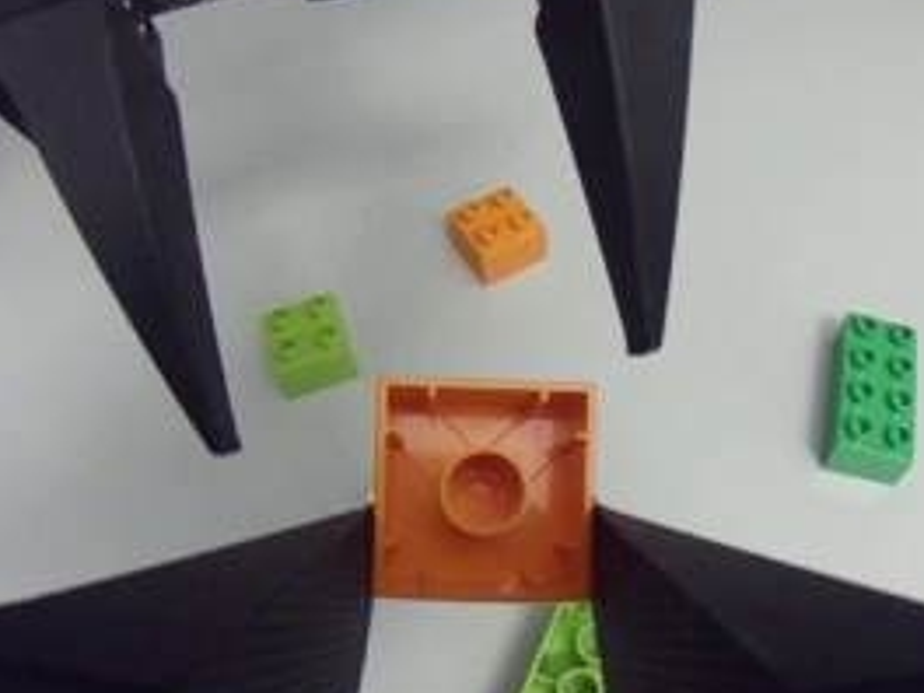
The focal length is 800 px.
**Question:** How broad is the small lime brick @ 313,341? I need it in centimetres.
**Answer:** 3.2 cm, roughly.

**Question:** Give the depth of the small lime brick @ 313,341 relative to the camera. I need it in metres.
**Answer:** The camera is 0.301 m from the small lime brick @ 313,341.

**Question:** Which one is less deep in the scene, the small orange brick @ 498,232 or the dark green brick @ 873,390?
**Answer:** Going with the dark green brick.

